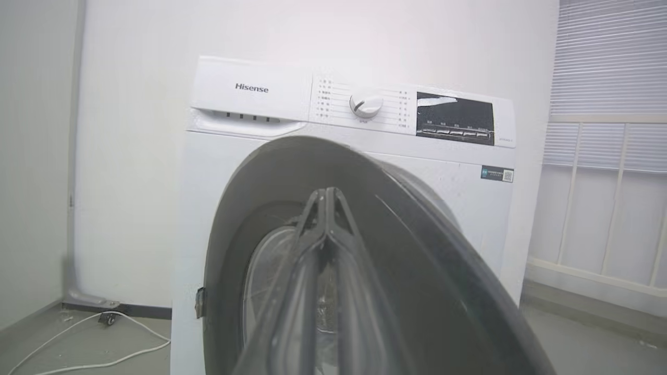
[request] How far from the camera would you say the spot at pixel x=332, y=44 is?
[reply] 999 mm
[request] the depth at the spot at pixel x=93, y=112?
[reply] 945 mm
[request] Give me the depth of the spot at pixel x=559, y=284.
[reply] 1599 mm
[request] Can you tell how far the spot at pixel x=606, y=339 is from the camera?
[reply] 1129 mm
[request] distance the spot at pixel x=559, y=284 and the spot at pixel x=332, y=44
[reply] 2005 mm
